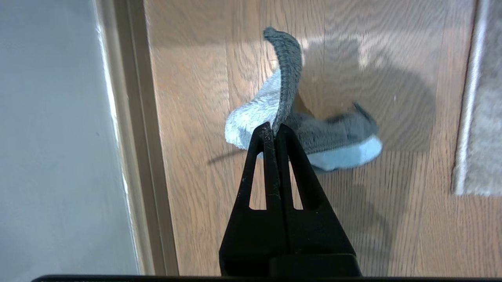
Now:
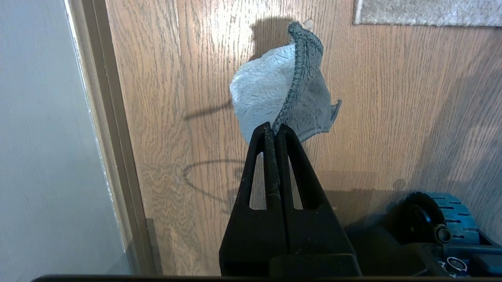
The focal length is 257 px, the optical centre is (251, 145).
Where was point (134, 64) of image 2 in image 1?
[187, 214]
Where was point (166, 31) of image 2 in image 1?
[221, 185]
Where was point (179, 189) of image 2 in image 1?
out of view
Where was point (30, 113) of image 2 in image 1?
out of view
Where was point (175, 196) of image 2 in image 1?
out of view
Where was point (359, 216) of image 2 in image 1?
out of view
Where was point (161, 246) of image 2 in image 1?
out of view
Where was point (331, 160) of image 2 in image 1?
out of view
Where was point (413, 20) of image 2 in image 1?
out of view
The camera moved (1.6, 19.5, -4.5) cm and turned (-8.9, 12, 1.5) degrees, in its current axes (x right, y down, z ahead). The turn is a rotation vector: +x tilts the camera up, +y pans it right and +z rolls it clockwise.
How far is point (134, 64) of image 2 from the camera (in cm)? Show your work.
Same point in image 1: (187, 214)
Lens distortion: small
With the camera's turn undone = (187, 214) rotated by (8.9, -12, -1.5) degrees = (130, 179)
Disparity in y = 179 - 64 = 115 px
Pixels from centre = 179 - 145 = 34 px
Depth = (focal length × move down - pixels from centre × move ahead) / disparity = (257 × 19.5 - 34 × (-4.5)) / 115 = (5011.5 - (-153)) / 115 = 5164.5 / 115 = 44.9 cm
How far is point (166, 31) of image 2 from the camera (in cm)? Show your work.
Same point in image 1: (221, 185)
Lens distortion: small
With the camera's turn undone = (221, 185) rotated by (8.9, -12, -1.5) degrees = (165, 147)
Disparity in y = 147 - 31 = 116 px
Pixels from centre = 147 - 145 = 2 px
Depth = (focal length × move down - pixels from centre × move ahead) / disparity = (257 × 19.5 - 2 × (-4.5)) / 116 = (5011.5 - (-9)) / 116 = 5020.5 / 116 = 43.3 cm
